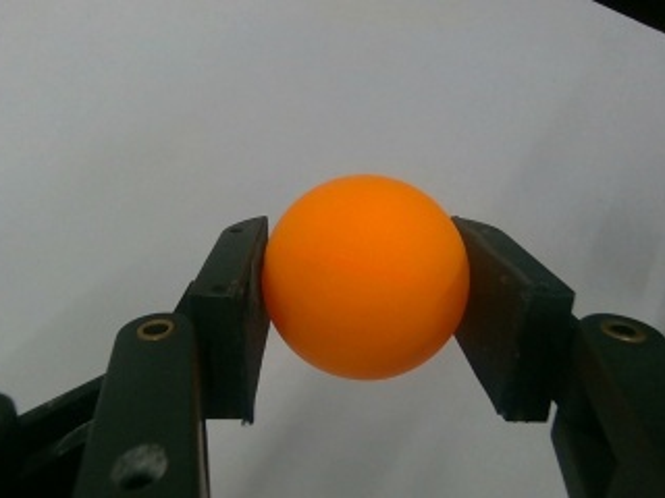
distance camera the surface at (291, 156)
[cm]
Estimated at 21.0cm.

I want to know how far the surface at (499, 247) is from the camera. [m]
That's 0.089m.

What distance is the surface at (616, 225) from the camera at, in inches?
It's 8.8in away.

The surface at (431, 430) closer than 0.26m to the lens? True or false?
True

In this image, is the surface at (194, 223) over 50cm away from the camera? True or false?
False

